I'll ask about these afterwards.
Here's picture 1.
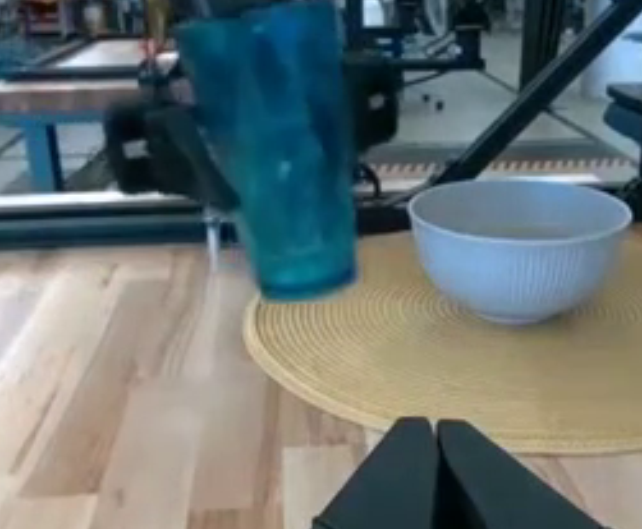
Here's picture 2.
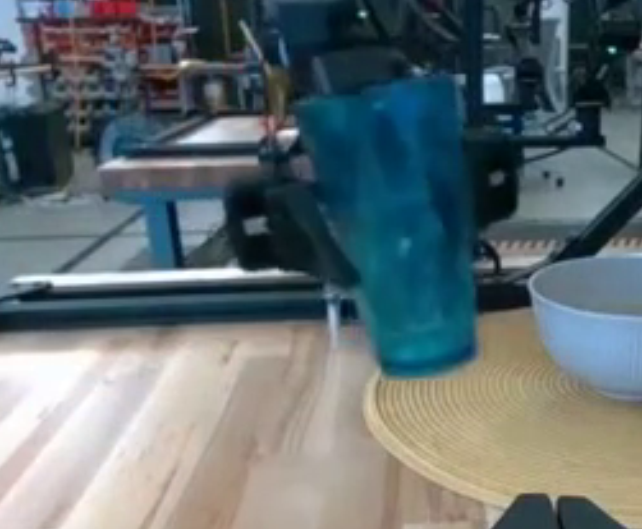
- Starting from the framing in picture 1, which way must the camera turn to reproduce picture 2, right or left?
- Left.
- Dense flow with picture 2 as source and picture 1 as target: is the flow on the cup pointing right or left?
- Left.
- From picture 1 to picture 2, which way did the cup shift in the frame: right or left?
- Right.
